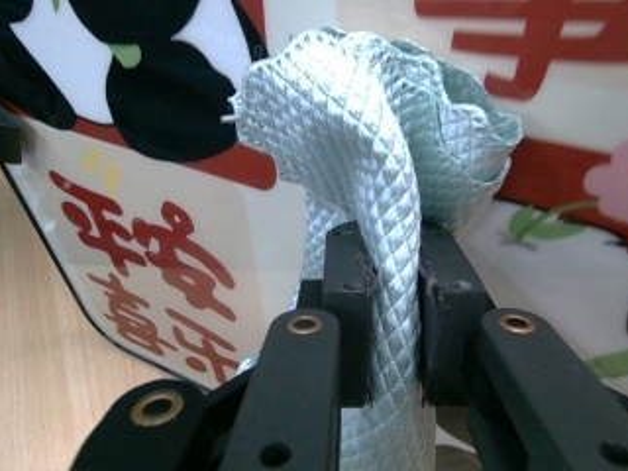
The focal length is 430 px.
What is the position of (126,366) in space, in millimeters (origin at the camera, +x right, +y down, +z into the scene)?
(-112, 79, 267)

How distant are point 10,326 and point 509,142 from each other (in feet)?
1.119

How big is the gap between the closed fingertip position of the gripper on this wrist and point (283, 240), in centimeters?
4.0

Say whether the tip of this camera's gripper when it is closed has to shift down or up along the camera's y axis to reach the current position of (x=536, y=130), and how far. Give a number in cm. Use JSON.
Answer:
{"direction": "up", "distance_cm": 2.5}

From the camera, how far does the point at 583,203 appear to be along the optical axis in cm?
8.5

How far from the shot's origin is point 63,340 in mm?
287

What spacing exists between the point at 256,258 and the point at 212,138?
0.146 ft

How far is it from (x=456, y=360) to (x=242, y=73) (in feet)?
0.275

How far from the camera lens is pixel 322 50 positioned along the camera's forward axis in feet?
0.256

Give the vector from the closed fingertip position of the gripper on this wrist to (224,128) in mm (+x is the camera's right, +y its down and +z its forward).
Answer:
(-43, -37, 11)

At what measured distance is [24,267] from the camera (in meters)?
0.332

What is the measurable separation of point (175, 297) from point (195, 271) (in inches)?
1.09

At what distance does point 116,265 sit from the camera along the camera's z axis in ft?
0.671

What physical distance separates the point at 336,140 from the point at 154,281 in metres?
0.143

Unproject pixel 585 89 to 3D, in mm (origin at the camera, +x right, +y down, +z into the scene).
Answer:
(50, -27, 74)

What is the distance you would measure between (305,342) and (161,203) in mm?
111

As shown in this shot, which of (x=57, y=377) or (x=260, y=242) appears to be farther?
(x=57, y=377)

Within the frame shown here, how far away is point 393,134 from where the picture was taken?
0.078 meters

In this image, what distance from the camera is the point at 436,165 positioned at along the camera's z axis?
0.267 ft

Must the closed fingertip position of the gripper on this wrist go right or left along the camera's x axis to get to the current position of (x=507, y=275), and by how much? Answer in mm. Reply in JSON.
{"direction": "right", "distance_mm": 25}

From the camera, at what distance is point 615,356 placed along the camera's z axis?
0.335 feet

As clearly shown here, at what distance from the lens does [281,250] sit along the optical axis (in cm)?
14.2

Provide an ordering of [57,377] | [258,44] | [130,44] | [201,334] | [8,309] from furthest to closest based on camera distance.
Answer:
[8,309] > [57,377] > [201,334] > [130,44] > [258,44]

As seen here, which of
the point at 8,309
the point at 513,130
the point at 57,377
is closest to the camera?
the point at 513,130

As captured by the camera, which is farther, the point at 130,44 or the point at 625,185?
the point at 130,44

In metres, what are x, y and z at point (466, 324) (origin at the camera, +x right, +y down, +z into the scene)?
(0.027, 0.016, 0.072)

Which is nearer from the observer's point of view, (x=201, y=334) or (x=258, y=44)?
(x=258, y=44)
